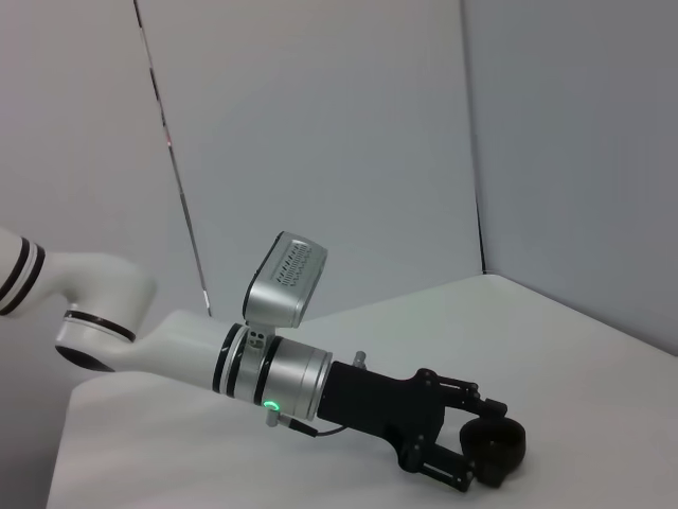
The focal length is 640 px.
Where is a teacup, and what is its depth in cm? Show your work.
Position in the image: (497, 445)
Opposite edges: (493, 418), (493, 487)
Apparent span = 487 - 418 = 69 px
Real span: about 5.2 cm
Depth = focal length * real span / apparent span = 640 * 5.2 / 69 = 48.2 cm
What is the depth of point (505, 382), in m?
0.640
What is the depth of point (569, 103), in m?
0.693
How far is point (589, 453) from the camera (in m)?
0.514
